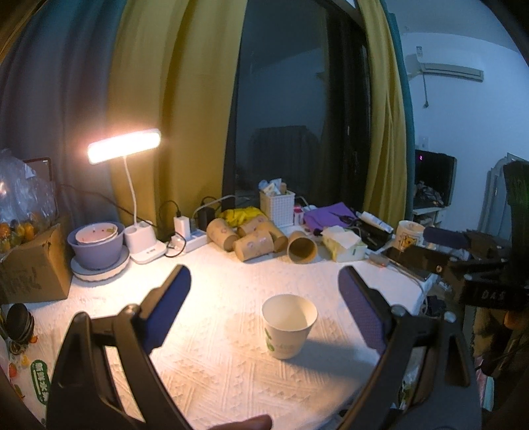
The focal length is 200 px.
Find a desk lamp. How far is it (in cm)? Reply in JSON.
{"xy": [144, 247], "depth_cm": 47.4}
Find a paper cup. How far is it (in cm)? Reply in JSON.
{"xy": [289, 315], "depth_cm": 26.5}
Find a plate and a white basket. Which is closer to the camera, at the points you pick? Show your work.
Plate: at (107, 272), depth ≈ 33.9 cm
White basket: at (278, 208), depth ≈ 67.8 cm
Compare the depths: 33.9 < 67.8
Answer: plate
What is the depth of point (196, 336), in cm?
26.4
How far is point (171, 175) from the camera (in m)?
0.521
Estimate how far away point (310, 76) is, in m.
0.935
